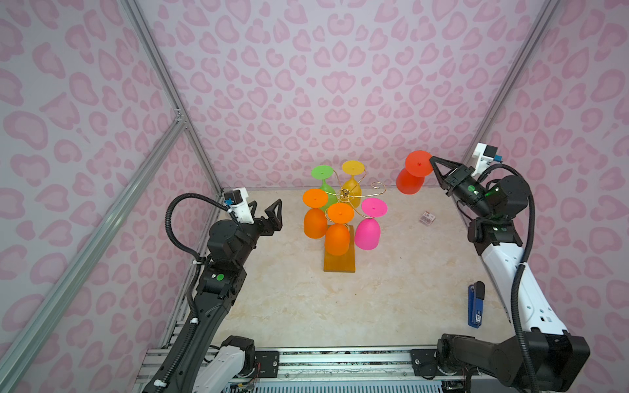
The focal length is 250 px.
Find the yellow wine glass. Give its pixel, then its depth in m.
(350, 190), 0.787 m
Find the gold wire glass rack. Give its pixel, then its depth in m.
(332, 263), 0.947 m
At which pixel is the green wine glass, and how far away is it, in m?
(323, 172), 0.823 m
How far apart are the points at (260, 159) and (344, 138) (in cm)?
39.2
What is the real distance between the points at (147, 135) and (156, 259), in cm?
40.8
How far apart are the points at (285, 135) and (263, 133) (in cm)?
9.0
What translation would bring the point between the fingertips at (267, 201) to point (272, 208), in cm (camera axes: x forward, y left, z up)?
-8.2, -2.9, -2.1
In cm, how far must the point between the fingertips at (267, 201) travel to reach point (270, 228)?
9.9
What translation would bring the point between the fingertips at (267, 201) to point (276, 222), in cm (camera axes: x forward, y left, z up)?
-7.5, -3.9, -5.5
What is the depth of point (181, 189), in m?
0.965
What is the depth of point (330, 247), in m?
0.817
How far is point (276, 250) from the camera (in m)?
1.012
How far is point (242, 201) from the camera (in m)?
0.594
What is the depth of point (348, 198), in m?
0.761
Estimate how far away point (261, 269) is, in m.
0.962
